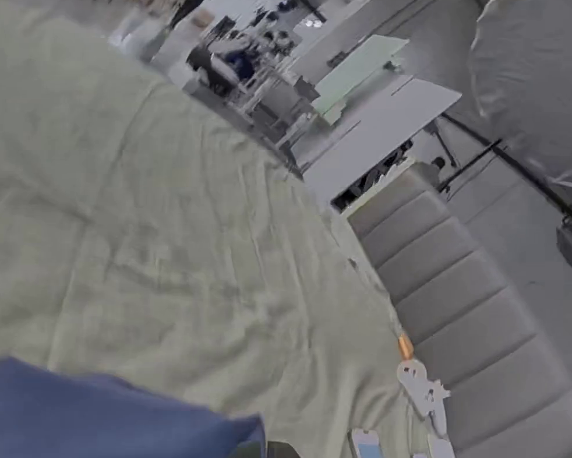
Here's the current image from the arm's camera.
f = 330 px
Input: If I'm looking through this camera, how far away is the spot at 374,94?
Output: 379.6 centimetres
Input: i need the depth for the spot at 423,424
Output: 58.8 centimetres
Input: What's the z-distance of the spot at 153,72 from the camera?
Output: 80.3 centimetres
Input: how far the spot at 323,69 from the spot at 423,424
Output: 590.4 centimetres
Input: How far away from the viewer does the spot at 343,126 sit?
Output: 377.7 centimetres
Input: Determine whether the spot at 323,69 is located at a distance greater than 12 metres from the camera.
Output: nope
